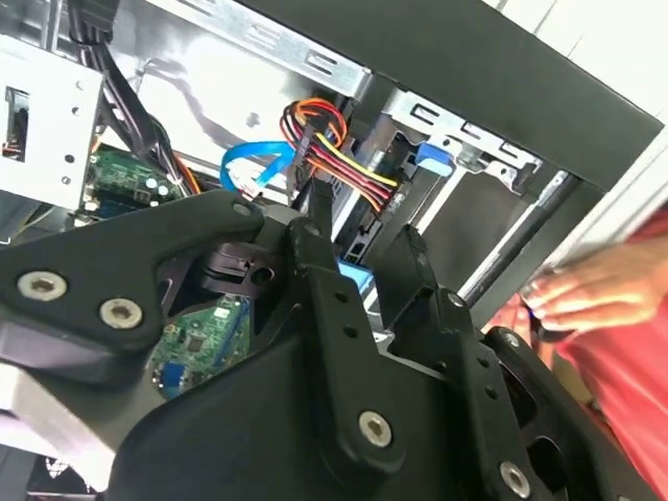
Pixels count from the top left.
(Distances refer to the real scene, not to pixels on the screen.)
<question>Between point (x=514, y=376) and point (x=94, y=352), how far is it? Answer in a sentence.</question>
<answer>The distance is about 9.8cm.</answer>
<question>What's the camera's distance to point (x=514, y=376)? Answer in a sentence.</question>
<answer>It's 10.9cm away.</answer>
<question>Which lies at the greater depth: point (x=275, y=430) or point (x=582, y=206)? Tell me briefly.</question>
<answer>Point (x=582, y=206).</answer>
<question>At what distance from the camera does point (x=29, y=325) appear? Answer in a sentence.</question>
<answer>The depth is 6.0cm.</answer>
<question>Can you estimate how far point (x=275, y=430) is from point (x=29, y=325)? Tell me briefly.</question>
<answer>Around 4.0cm, point to point.</answer>
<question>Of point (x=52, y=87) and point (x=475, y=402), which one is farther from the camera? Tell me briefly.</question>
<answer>Probably point (x=52, y=87).</answer>
